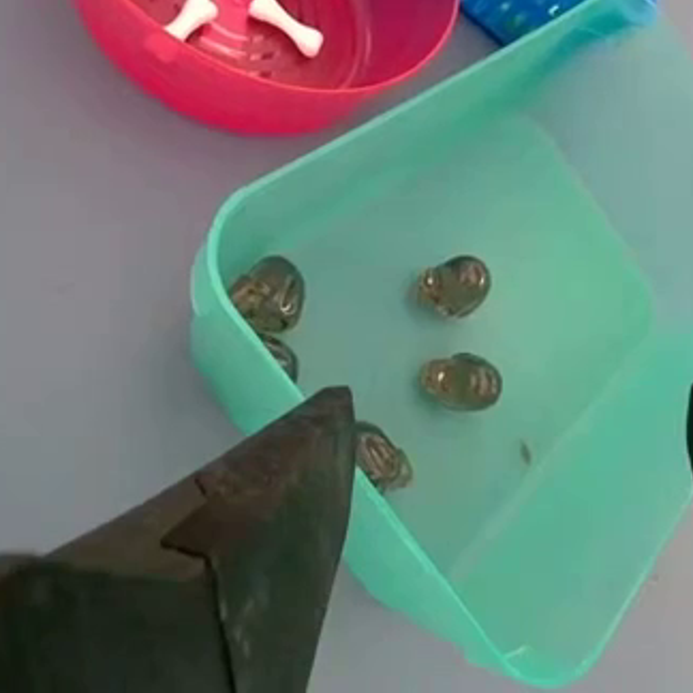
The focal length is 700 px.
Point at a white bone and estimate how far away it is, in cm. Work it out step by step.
Pixel: (268, 11)
Edge pixels: (253, 0), (318, 48)
Span in pixels = √((318 - 253)² + (48 - 0)²) = 81 px
Real span ≈ 2.5 cm
Depth = focal length × real span / span in pixels = 700 × 2.5 / 81 = 21.6 cm
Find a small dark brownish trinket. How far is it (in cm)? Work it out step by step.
Pixel: (268, 287)
Edge pixels: (252, 270), (294, 324)
Span in pixels = √((294 - 252)² + (324 - 270)²) = 68 px
Real span ≈ 1.8 cm
Depth = focal length × real span / span in pixels = 700 × 1.8 / 68 = 18.5 cm
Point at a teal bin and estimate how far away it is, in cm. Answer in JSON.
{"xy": [567, 167], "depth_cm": 28.5}
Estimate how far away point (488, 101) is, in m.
0.24
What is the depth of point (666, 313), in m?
0.29
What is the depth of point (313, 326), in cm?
20.9
